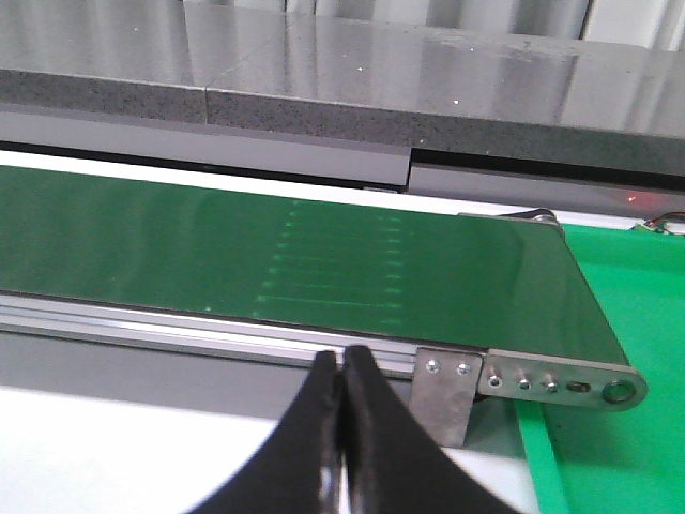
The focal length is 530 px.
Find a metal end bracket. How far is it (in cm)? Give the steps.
Location: (535, 377)
Opposite edges: (481, 371), (647, 392)
Size in pixels = sqrt((647 - 481)^2 + (392 - 371)^2) = 167 px
Physical size ≈ 8.2 cm
Depth = focal length * physical size / size in pixels = 530 * 8.2 / 167 = 26.0 cm
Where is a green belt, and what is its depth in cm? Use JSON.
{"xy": [269, 258], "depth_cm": 32.9}
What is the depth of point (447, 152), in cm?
57.8
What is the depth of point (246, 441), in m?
0.299
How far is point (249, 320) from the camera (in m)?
0.280
